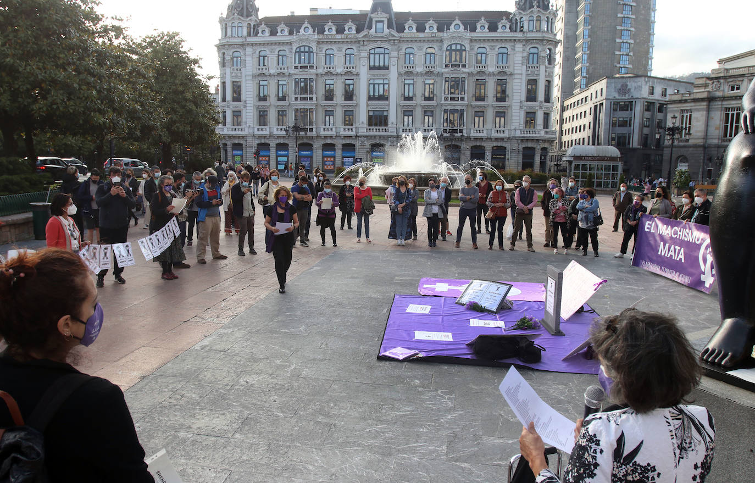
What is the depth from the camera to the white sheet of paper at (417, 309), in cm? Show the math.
Edge pixels: (406, 308), (430, 310)
Actual span across the line of sight ≈ 35.1 cm
Span in the image = √((430 − 406)² + (310 − 308)²) = 24 px
Focal length ≈ 500 px
Distance = focal length × actual span / span in the image = 500 × 35.1 / 24 = 731.2 cm
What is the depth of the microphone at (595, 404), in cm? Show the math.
Edge pixels: (601, 387), (584, 418)
Actual span across the line of sight ≈ 17.0 cm
Span in the image = √((601 − 584)² + (418 − 387)²) = 35 px
Distance = focal length × actual span / span in the image = 500 × 17.0 / 35 = 242.9 cm
